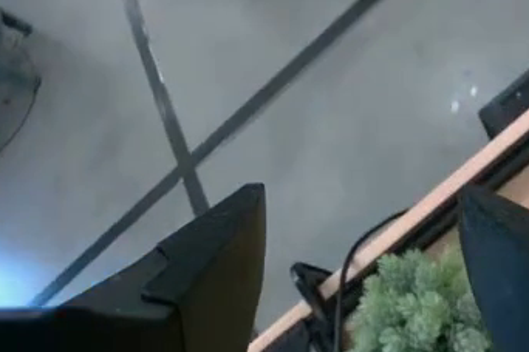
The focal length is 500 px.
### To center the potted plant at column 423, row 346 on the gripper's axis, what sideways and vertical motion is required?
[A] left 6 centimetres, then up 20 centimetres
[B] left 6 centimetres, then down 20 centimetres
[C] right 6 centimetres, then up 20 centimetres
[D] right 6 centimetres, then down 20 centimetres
D

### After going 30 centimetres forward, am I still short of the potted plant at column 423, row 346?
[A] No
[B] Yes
A

